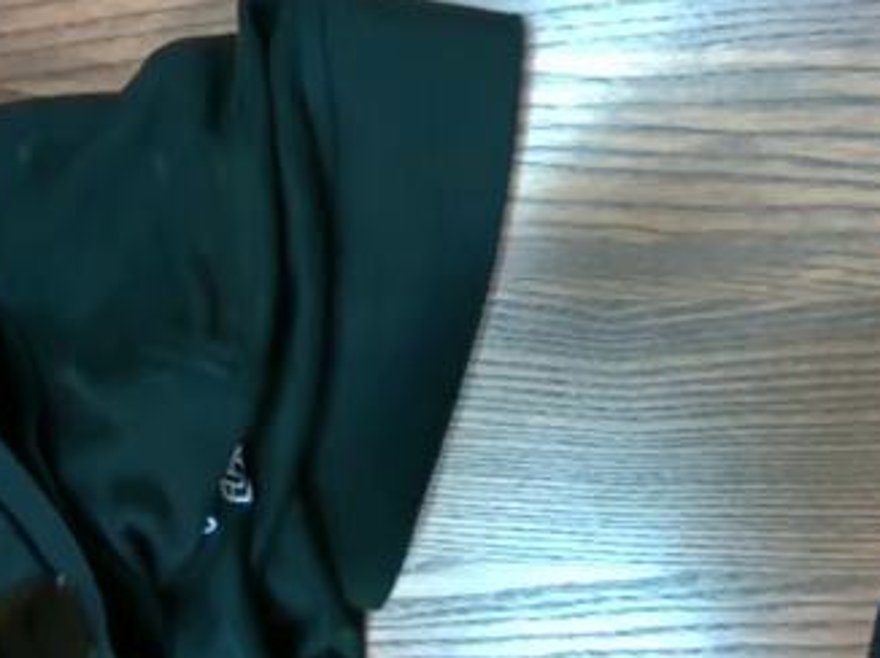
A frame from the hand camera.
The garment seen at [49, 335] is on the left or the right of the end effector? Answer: left
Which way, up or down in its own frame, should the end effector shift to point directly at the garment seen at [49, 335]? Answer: down
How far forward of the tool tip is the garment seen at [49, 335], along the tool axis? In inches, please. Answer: 7.6in
